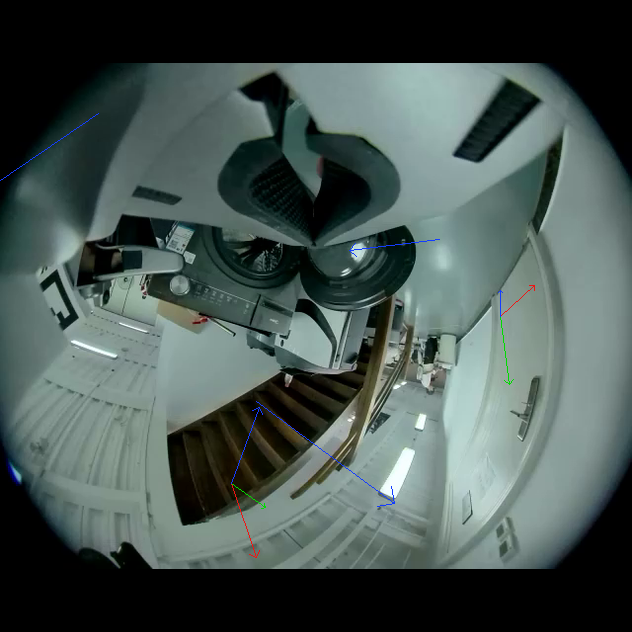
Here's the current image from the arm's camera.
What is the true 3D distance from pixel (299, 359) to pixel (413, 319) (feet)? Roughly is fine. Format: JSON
{"estimate_ft": 9}
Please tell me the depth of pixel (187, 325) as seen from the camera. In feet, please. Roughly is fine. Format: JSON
{"estimate_ft": 5}
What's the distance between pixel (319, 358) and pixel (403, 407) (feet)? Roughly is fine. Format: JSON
{"estimate_ft": 14}
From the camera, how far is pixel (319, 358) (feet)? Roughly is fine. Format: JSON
{"estimate_ft": 3}
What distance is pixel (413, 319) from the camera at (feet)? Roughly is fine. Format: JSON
{"estimate_ft": 9}
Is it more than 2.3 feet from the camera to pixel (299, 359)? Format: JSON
{"estimate": true}
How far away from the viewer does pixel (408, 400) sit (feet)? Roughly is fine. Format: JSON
{"estimate_ft": 13}
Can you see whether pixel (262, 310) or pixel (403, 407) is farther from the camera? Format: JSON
{"estimate": "pixel (403, 407)"}
